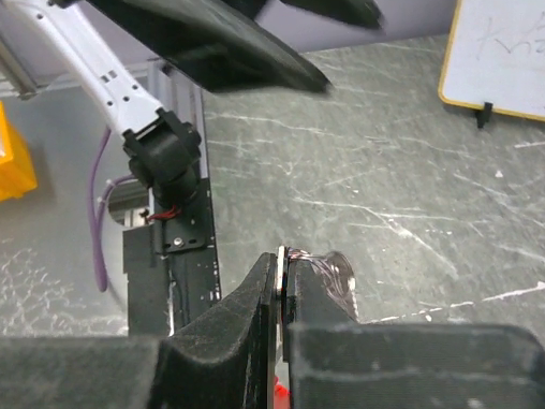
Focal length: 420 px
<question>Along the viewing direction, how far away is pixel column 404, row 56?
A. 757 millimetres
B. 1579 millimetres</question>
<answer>A.</answer>
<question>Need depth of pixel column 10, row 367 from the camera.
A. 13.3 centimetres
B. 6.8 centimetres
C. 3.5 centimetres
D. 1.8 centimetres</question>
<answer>C.</answer>
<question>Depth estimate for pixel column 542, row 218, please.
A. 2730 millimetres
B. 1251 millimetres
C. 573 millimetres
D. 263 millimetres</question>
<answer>C.</answer>
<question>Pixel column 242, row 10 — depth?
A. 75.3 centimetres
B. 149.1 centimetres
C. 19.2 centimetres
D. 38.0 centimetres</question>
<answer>C.</answer>
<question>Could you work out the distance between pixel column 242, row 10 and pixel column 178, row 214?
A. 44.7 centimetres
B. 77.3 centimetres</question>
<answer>A.</answer>
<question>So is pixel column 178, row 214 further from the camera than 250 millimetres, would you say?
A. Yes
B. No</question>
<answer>A.</answer>
